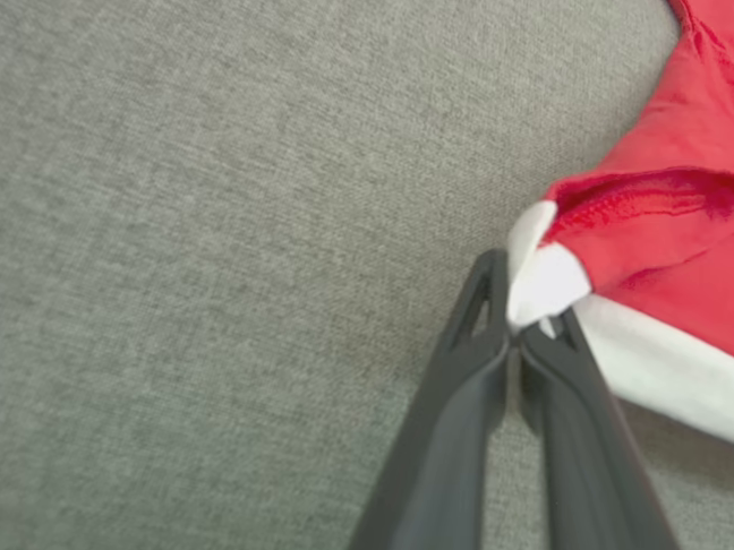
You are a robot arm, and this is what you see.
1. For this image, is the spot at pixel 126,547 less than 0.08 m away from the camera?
No
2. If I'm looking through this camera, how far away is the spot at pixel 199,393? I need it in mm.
113 mm
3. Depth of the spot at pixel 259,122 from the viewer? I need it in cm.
13.0 cm
